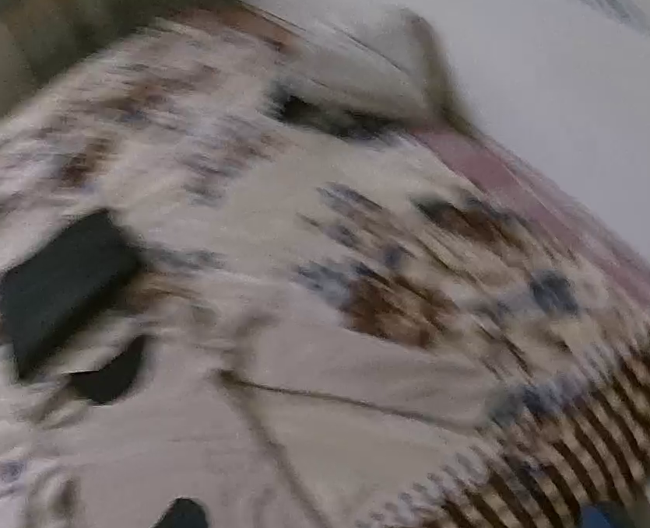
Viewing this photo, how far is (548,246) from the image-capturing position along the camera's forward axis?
75.5 centimetres

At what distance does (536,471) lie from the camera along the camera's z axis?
1.745ft

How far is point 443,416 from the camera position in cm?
59.8

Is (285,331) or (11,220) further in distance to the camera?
(11,220)

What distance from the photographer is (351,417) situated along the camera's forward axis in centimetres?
61.1

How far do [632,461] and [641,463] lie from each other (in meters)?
0.02

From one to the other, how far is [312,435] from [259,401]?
9.0cm

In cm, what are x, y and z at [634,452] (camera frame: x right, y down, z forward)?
(43.1, 24.7, 53.6)

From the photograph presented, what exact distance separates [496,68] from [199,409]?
81.4cm

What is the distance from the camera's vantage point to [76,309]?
746 mm

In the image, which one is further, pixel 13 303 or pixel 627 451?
pixel 13 303

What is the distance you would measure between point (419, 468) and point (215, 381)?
0.986 ft

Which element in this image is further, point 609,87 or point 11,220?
point 11,220

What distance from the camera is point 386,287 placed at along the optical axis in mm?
720

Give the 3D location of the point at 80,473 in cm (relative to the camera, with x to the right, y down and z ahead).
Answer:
(-36.1, 27.3, 58.2)

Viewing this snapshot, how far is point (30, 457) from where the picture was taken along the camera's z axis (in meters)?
0.61

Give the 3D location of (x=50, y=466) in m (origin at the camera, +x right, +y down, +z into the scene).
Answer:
(-0.420, 0.269, 0.588)

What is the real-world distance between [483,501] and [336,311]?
1.097ft

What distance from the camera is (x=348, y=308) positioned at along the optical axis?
70.3 cm

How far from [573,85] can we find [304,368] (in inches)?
26.27

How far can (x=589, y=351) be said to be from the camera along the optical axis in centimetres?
63.3
